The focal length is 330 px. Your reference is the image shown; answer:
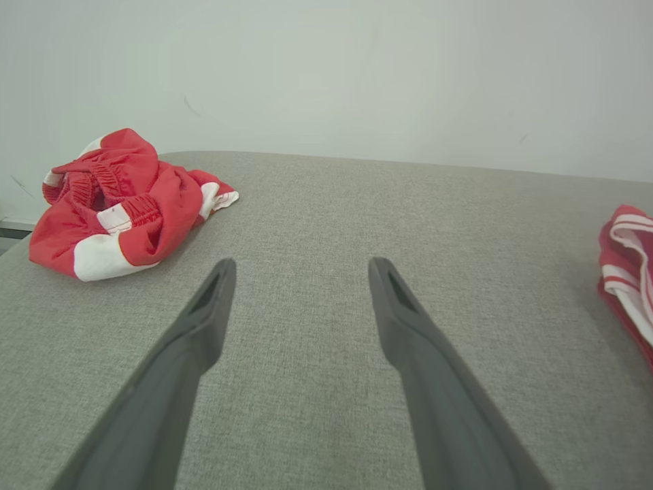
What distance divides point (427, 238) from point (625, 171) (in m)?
0.540

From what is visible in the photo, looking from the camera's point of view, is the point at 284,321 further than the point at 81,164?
No

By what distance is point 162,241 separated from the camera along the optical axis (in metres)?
0.220

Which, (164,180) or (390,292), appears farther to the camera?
(164,180)

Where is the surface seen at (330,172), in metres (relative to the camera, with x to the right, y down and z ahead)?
(0.005, -0.083, 0.391)

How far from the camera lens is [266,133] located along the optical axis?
60.7 cm

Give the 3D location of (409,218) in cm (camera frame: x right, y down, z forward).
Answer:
(7.3, -2.3, 30.0)

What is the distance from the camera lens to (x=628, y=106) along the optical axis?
53.8cm

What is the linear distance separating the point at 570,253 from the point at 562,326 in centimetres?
8.4

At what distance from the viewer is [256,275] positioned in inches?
9.21

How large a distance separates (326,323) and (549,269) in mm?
168

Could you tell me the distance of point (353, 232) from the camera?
0.278m

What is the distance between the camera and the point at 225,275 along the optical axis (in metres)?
0.095

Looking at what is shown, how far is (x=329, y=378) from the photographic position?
0.579 feet

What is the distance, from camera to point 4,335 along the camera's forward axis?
0.626 ft

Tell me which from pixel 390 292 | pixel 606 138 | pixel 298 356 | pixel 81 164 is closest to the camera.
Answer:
pixel 390 292

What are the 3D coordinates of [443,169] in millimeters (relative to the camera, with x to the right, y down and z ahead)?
(139, -89, 410)

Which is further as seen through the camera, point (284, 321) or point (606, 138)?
point (606, 138)

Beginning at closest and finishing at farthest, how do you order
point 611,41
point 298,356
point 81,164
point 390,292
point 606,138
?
point 390,292 < point 298,356 < point 81,164 < point 611,41 < point 606,138

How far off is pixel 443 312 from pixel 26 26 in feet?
2.666

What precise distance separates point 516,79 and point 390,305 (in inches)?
23.19

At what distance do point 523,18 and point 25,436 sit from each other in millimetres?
691

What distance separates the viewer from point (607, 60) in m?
0.510
